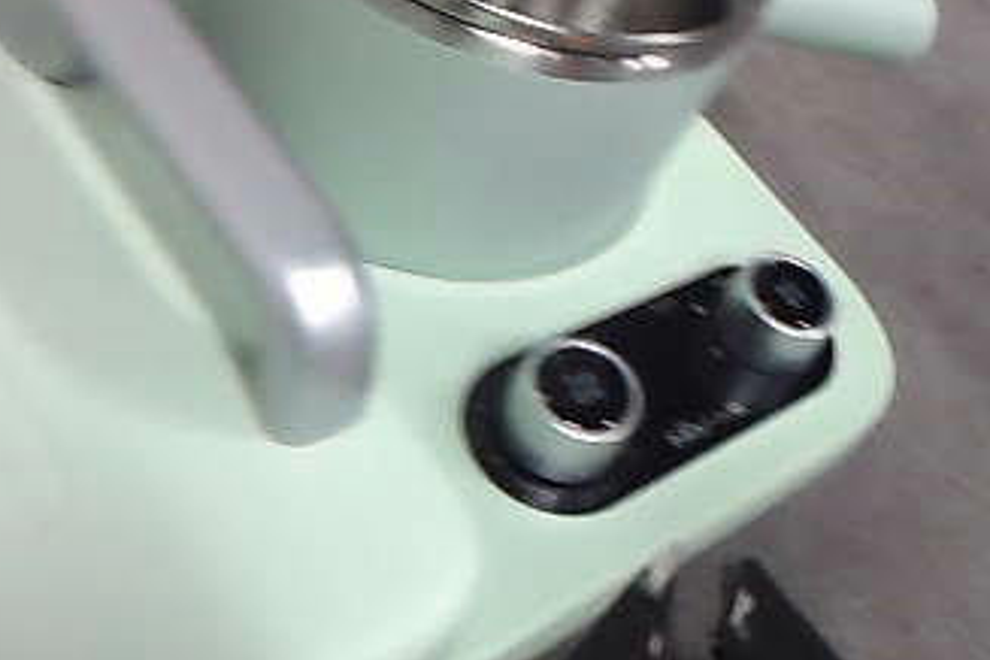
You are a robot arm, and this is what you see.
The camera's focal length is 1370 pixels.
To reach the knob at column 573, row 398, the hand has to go left.
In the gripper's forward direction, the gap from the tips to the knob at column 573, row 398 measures 21.3 centimetres.
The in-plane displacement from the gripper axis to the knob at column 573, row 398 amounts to 3.4 centimetres to the left and 8.0 centimetres down.
